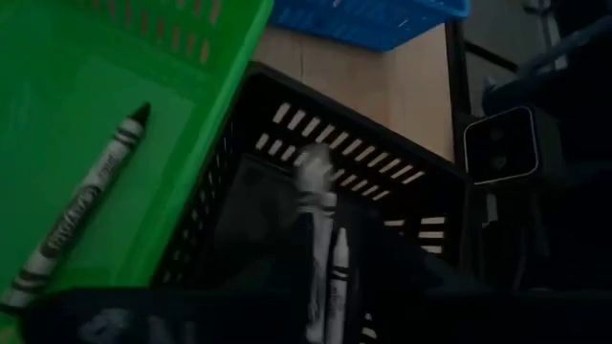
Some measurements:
### Is the grey crayon near (31, 281) in the direction the gripper goes when it moves right in the camera image?
[A] no
[B] yes
[A]

### Of the gripper's right or left sides in the wrist camera view, which one has the grey crayon near (31, 281)?
[A] right
[B] left
[B]

